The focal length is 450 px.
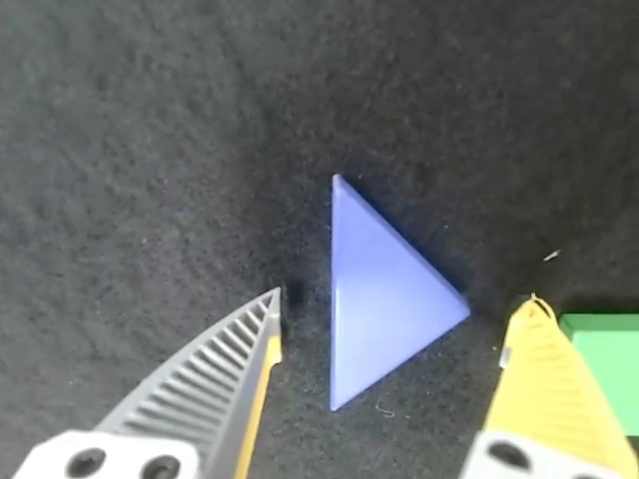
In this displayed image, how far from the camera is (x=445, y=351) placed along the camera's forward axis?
0.124 metres

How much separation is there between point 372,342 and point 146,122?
7.9cm

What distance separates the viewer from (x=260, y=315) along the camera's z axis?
0.115 metres

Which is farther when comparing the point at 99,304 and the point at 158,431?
the point at 99,304

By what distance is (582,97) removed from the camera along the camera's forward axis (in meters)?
0.098

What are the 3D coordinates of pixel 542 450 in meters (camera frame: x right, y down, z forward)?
(0.036, 0.033, 0.070)

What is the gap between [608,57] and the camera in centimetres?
9.4

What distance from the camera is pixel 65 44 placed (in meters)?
0.099

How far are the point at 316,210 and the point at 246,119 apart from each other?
27 millimetres

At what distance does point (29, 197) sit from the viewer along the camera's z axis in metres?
0.114

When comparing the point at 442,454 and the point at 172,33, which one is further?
the point at 442,454

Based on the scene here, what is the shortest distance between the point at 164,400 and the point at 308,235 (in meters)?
0.050

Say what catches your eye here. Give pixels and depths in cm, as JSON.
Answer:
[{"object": "green square", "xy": [610, 349], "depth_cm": 10.9}, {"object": "black cloth", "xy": [149, 121], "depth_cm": 10.5}, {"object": "violet triangle", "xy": [378, 300], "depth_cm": 11.7}]

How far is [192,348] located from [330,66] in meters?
0.068

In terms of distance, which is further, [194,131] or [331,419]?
[331,419]

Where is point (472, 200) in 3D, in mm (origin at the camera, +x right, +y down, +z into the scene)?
(39, -8, 108)

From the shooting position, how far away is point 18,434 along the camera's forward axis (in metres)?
0.146

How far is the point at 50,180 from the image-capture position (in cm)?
11.2
